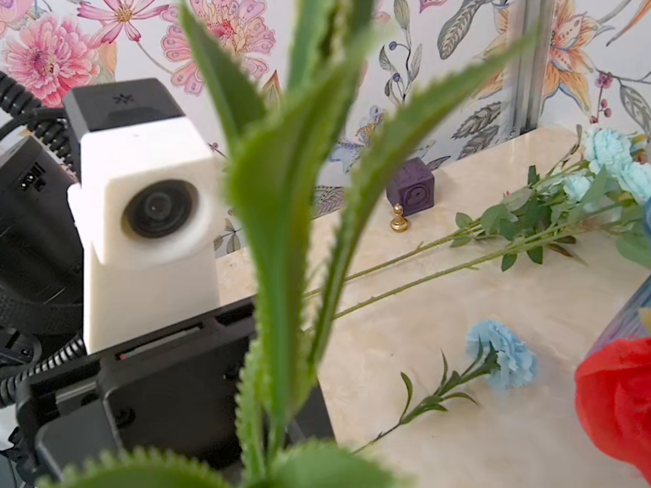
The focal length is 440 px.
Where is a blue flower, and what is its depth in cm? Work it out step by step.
Position in the image: (519, 365)
Endpoints: (480, 323), (523, 386)
Size in the image = √((523 - 480)² + (386 - 323)²) = 76 px
Actual size ≈ 7.5 cm
Depth = focal length · actual size / size in the image = 440 · 7.5 / 76 = 43.4 cm
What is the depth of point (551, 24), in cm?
66.9
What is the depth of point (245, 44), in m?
0.613
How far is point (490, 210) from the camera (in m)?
0.570
